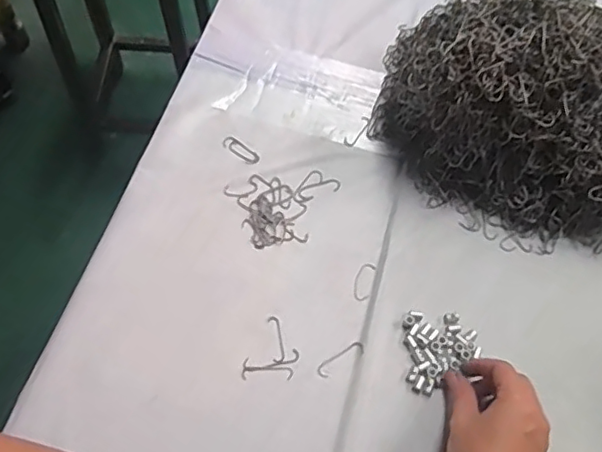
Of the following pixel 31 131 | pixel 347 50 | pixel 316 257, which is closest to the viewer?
pixel 316 257

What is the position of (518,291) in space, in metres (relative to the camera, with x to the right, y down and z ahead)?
(0.204, 0.061, 0.537)

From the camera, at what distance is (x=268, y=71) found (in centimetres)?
64.1

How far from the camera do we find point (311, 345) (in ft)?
1.64

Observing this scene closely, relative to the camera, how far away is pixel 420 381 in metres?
0.49

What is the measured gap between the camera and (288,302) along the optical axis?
51.8 cm

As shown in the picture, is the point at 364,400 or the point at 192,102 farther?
the point at 192,102

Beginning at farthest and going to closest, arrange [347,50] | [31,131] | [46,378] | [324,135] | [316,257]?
[31,131], [347,50], [324,135], [316,257], [46,378]

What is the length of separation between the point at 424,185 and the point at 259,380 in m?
0.25

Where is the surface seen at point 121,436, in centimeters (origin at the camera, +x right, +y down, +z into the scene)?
(-14.1, 16.5, 45.1)

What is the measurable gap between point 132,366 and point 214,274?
4.15 inches

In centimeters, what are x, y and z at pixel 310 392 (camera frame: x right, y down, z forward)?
(0.8, 14.0, 48.1)

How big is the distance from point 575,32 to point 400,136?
18.8cm

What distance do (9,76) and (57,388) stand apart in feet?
4.48

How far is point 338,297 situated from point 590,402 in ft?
0.76

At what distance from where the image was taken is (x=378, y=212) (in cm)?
56.2

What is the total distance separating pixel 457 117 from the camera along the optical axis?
0.52 metres

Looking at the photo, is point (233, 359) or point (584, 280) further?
point (584, 280)

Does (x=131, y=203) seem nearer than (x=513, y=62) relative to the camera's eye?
No

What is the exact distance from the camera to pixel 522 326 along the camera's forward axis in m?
0.52

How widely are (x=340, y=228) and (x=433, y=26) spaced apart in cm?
21.0

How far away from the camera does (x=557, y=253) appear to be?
55.5 cm

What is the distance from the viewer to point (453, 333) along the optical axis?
0.51 meters
